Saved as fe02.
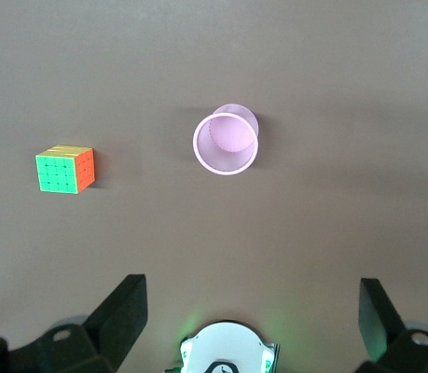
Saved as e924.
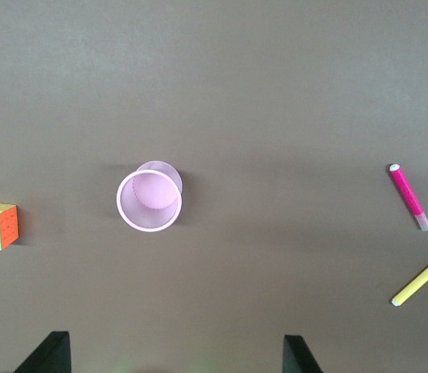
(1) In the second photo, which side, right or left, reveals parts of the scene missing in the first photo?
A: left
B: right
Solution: B
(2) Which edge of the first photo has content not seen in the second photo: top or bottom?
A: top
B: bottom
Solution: B
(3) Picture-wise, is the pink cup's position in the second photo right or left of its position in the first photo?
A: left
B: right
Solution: A
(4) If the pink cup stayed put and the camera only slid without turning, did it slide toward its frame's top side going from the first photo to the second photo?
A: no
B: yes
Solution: B
